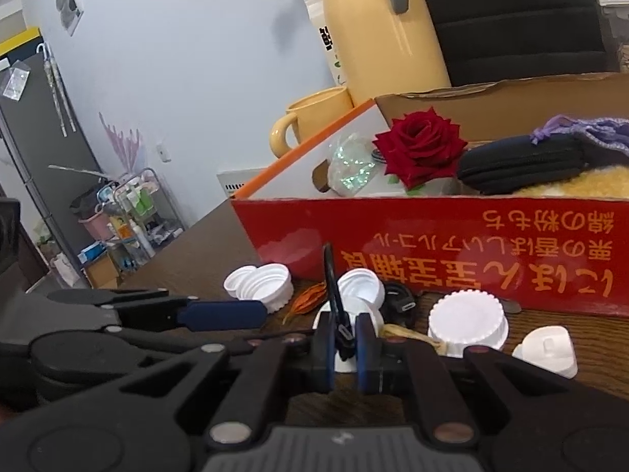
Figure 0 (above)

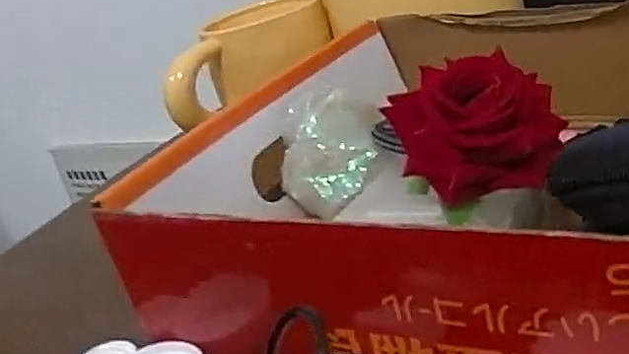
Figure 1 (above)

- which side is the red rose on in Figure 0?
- right
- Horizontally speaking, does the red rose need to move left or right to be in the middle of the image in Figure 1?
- left
